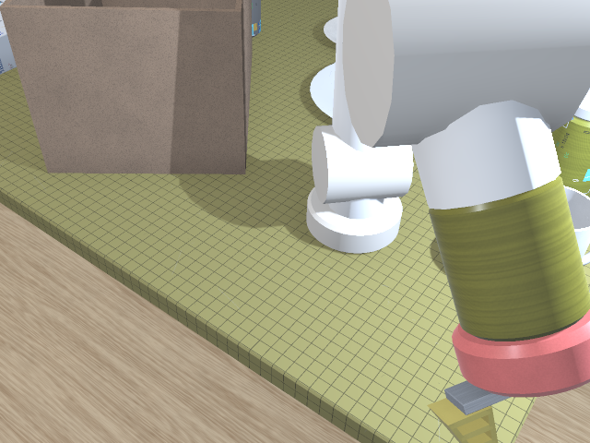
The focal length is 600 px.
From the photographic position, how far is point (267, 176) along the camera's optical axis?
2.609 ft

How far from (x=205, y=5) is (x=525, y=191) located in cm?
87.1

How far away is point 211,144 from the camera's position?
2.511 ft

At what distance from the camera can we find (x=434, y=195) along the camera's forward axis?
0.292 meters

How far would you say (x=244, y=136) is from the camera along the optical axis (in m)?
0.766

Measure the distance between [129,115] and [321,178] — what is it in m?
0.259

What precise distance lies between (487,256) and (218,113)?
0.514 metres

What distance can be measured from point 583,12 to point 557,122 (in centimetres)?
5.0

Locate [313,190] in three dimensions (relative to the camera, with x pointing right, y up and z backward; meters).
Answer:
(0.023, 0.037, -0.718)

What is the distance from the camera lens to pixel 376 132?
0.278 meters

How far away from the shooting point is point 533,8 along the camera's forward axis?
10.00 inches

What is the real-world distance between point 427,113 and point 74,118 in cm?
58.1

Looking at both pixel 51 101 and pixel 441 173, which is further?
pixel 51 101

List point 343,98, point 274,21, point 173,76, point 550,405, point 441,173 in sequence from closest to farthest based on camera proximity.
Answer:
point 441,173 → point 343,98 → point 173,76 → point 274,21 → point 550,405

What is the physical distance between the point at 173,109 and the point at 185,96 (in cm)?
2.4

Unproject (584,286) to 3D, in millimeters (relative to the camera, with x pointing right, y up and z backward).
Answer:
(140, -31, -288)

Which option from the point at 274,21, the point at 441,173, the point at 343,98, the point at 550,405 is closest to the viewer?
the point at 441,173

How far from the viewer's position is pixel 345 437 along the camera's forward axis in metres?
1.289

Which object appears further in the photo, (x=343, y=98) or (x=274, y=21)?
(x=274, y=21)

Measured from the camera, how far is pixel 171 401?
1.342m

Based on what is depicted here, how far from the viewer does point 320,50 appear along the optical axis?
109.6 centimetres

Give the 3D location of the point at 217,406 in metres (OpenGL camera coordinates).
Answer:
(-0.175, -0.414, -1.337)
